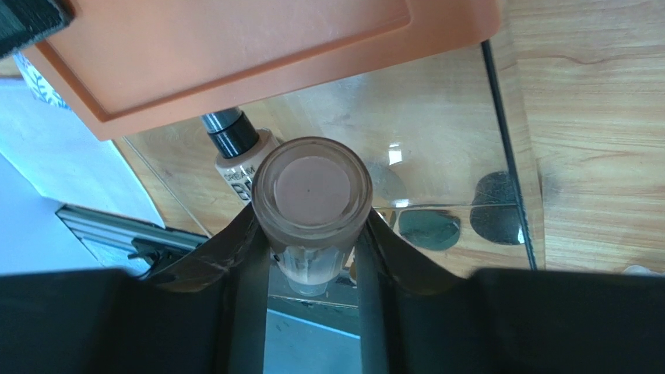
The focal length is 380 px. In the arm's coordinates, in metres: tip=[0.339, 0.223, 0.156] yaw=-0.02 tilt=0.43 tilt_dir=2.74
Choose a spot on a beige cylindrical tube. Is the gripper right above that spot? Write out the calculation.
Beige cylindrical tube: at (312, 189)
Where the gripper would land: (402, 58)
Error right in the image ~ 0.010 m (measured parallel to the ground, though from here the point appears left of the landing spot)
Error up in the image ~ 0.037 m (measured parallel to the ground, though from here the point appears below the landing spot)
Image right, in the arm's axes = (cos(yaw), sin(yaw)) = (cos(-0.02), sin(-0.02)) = (1.000, -0.020)
Image up, in the arm's axes = (-sin(yaw), cos(yaw)) = (0.020, 1.000)
Move = error right * image right + error up * image up = 0.010 * (1.000, -0.020) + 0.037 * (0.020, 1.000) = (0.011, 0.037) m
Goal = tip + move = (0.339, 0.223) + (0.011, 0.037) = (0.350, 0.260) m
Distance to move = sqrt(0.011**2 + 0.037**2) = 0.039 m
Lined up (within 0.02 m)? 0.039 >= 0.02, so no
